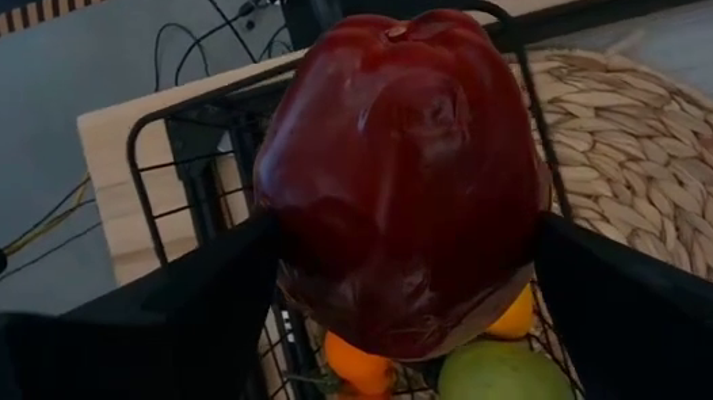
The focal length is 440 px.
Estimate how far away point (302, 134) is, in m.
0.096
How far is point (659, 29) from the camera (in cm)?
30.2
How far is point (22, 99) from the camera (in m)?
1.429
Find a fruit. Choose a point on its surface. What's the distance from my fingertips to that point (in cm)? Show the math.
Where the fingertips would meet: pixel (412, 236), depth ≈ 11.0 cm
Fruit: pixel (491, 370), depth ≈ 25.0 cm
Forward = object depth − fingertip depth = 25.0 − 11.0 = 14.0 cm
Right of the fingertips ≈ 5.9 cm
Down from the fingertips ≈ 10.2 cm
Straight-line distance = √(forward² + right² + down²) = √(14.0² + 5.9² + 10.2²) = 18.3 cm
